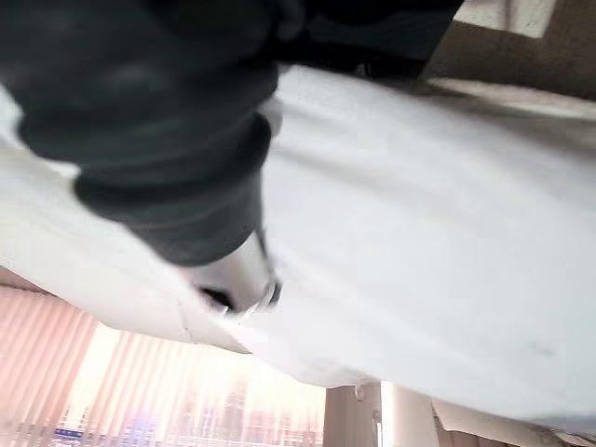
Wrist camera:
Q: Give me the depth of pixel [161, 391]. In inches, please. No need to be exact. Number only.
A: 70
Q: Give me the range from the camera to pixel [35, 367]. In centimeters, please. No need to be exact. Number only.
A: 163
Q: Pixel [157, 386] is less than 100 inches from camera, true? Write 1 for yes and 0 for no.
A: 1
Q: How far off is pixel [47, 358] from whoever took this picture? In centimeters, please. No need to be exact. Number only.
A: 166
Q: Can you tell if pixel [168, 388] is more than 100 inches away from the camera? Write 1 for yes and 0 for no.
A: 0
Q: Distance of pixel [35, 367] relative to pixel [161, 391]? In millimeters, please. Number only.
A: 689
